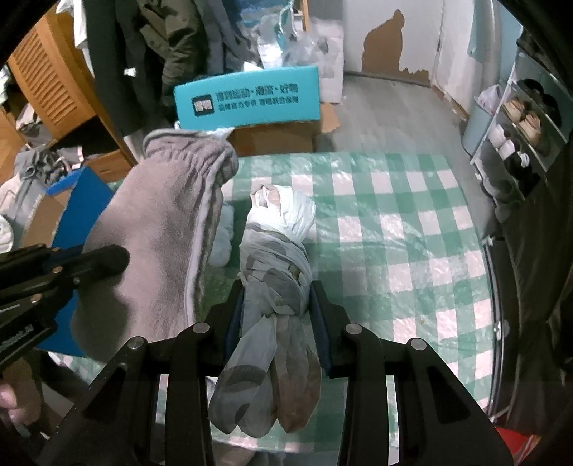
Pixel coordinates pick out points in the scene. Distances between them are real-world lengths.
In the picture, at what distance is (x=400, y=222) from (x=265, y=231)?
9.02 inches

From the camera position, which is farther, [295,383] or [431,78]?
[431,78]

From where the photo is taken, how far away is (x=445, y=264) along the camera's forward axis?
0.741ft

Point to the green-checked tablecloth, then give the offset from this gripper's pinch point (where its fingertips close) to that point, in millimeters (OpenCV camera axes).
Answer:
(394, 222), offset (157, -49, 141)

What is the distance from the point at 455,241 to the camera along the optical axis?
231mm

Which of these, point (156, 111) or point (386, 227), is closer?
point (386, 227)

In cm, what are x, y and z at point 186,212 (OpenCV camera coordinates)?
(-6.7, -1.4, 15.1)

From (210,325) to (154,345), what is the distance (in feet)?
0.081

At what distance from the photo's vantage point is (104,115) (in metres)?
0.570

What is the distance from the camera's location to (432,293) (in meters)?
0.219

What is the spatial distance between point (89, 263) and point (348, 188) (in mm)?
307

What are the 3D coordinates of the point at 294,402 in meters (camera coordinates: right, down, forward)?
(0.007, 0.068, 0.069)

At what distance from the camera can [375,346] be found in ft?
0.213

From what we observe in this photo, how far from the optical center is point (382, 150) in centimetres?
82.6

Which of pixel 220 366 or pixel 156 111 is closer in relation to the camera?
pixel 220 366

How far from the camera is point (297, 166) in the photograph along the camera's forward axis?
12.58 inches

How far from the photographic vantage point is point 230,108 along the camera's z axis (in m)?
0.451

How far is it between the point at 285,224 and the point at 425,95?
165.9 cm
